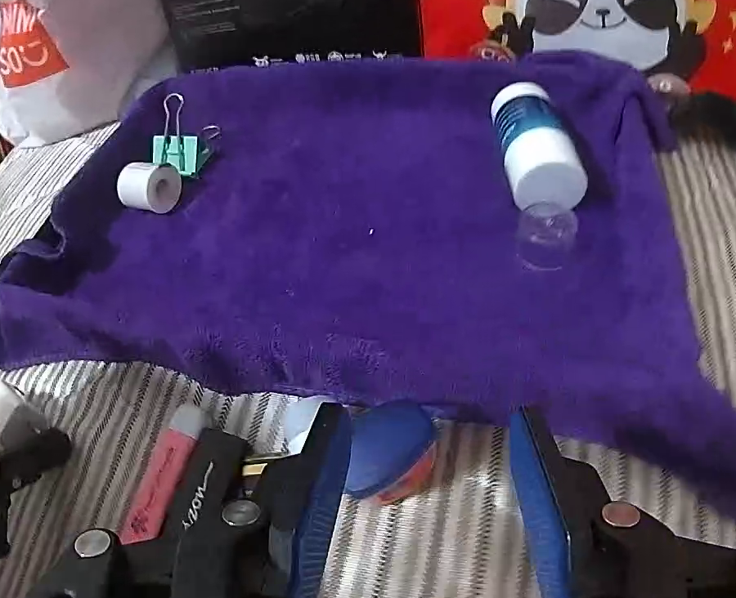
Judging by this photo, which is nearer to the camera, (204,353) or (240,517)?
(240,517)

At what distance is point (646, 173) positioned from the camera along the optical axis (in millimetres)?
201

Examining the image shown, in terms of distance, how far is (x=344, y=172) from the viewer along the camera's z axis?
27.7 centimetres

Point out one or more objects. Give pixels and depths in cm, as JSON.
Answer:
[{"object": "blue-lidded jar", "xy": [392, 458], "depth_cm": 14.9}]

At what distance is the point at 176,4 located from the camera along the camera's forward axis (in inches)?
13.02

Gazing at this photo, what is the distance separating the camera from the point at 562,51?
262mm

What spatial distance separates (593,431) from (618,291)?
0.235 ft

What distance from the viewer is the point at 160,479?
177mm

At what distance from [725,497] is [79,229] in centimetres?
34.3

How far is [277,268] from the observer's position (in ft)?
0.791

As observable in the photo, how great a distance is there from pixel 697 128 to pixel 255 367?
0.988 feet

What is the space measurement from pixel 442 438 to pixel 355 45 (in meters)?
0.283

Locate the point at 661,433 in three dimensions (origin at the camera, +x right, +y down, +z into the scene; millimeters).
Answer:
(98, 47, 145)

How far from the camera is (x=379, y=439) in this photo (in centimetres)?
15.2

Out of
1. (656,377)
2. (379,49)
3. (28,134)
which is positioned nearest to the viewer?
(656,377)

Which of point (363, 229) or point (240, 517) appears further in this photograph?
point (363, 229)

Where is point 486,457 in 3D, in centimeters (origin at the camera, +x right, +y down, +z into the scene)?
(4.2, 5.8, 17.2)

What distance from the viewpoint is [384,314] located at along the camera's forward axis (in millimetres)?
215
